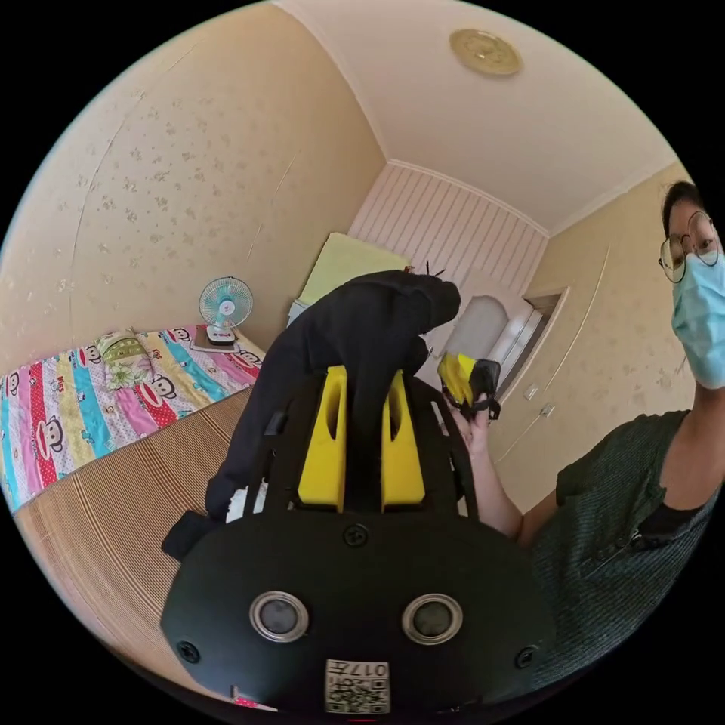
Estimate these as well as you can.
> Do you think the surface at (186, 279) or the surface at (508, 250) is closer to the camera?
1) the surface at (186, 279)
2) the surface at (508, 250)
1
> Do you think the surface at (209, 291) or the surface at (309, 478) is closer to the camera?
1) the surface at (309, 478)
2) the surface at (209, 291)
1
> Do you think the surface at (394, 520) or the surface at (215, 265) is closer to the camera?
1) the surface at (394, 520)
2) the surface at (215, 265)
1
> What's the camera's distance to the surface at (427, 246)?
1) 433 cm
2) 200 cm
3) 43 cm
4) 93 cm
2
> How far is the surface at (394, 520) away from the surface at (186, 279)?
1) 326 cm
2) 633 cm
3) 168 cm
3
